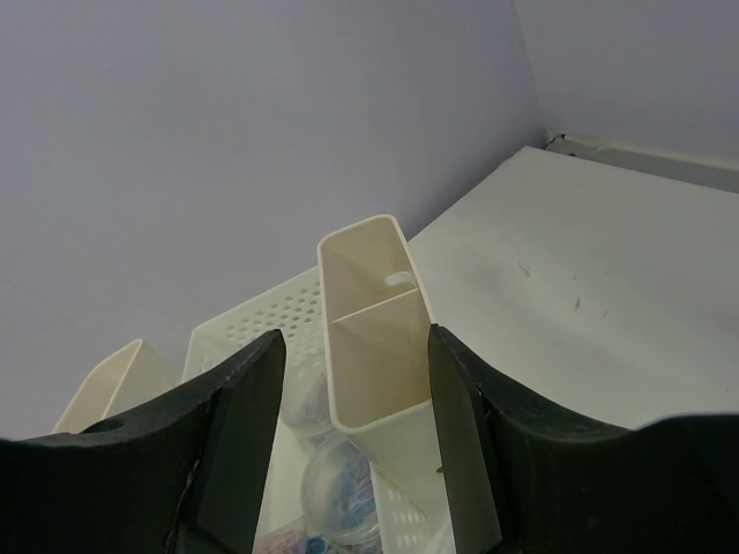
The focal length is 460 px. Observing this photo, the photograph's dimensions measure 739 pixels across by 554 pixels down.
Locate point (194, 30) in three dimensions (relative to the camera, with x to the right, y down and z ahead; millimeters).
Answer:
(-125, -177, 320)

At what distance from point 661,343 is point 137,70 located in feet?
1.248

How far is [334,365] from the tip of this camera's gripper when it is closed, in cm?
3.6

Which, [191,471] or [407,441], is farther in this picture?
[407,441]

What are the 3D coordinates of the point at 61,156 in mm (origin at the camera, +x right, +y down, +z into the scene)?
(-214, -86, 312)

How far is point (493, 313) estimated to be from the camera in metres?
0.337

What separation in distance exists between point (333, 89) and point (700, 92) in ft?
0.923

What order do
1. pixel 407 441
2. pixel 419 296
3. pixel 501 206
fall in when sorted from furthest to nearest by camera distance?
pixel 501 206 > pixel 419 296 > pixel 407 441

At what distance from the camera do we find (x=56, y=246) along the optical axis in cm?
33.1

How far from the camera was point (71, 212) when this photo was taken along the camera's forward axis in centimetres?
32.7

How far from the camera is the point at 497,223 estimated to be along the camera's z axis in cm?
40.8

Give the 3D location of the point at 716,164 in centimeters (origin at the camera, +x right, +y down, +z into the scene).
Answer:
(27.3, -9.2, 35.7)

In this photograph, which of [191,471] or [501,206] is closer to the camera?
[191,471]

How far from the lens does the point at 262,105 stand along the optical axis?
1.179 ft

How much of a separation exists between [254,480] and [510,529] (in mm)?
66

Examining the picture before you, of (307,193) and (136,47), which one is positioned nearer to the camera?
(136,47)

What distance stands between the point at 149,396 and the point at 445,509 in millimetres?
168

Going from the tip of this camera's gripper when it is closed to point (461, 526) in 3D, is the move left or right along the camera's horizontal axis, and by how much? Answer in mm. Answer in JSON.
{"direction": "right", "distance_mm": 24}

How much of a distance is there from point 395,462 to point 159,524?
111 millimetres

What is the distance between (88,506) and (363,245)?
8.21 inches

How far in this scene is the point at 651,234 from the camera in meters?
0.321

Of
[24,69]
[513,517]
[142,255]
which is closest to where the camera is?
[513,517]

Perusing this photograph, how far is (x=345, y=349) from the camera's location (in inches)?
7.82

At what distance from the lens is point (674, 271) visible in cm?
29.1

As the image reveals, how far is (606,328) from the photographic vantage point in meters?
0.286

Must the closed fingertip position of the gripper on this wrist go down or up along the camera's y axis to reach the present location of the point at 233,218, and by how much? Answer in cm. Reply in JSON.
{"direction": "up", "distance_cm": 7.1}

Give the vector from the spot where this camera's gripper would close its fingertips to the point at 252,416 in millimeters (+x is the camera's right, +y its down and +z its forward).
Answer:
(-23, 12, -43)
